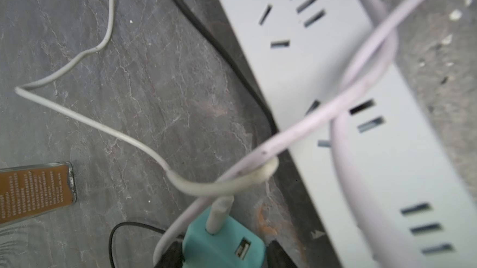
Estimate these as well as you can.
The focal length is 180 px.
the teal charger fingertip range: 7 millimetres
